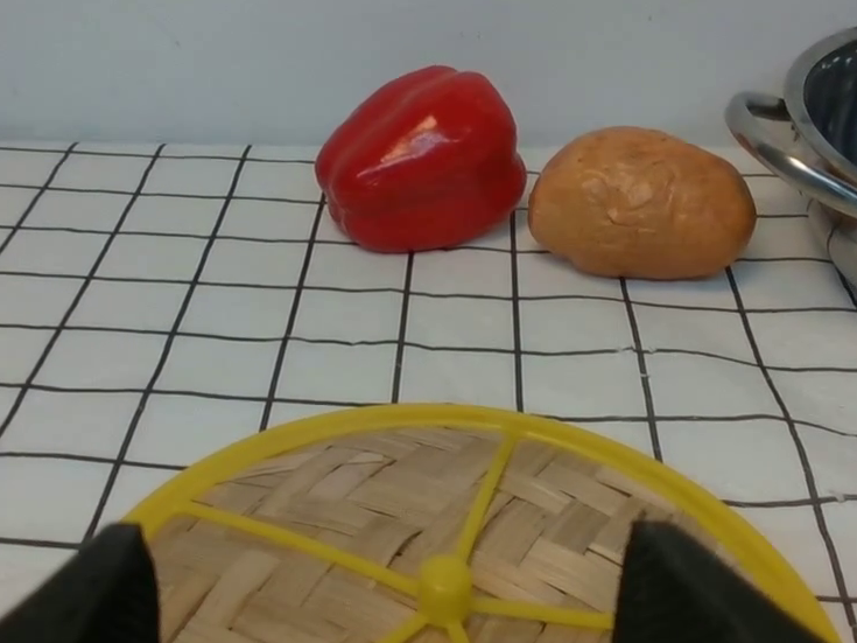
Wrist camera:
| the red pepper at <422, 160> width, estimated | 0.090 meters |
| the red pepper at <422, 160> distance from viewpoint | 0.453 meters |
